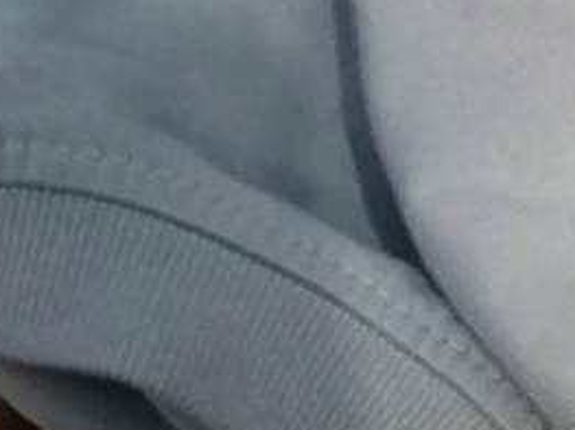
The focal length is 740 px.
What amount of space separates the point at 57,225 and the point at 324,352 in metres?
0.03

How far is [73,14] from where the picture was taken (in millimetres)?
81

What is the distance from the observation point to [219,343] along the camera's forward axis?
77 millimetres

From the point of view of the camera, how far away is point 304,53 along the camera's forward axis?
0.274 ft

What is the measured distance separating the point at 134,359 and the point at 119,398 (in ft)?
0.04

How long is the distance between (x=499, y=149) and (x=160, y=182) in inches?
1.43

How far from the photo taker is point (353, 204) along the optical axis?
0.09 metres

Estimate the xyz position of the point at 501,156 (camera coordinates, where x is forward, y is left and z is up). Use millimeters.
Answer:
(77, -23, 6)

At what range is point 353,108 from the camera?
0.08 meters

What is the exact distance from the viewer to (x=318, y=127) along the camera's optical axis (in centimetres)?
8.4

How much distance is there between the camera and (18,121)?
0.247 feet

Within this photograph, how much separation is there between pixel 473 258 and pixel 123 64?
0.145 ft

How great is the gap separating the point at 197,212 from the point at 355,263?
17 millimetres

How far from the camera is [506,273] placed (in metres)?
0.07

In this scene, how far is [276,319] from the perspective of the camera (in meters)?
0.08

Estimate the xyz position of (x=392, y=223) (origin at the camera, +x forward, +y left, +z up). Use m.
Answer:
(0.084, -0.012, -0.001)

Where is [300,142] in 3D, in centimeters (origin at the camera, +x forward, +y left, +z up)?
(8.4, -0.2, 0.8)
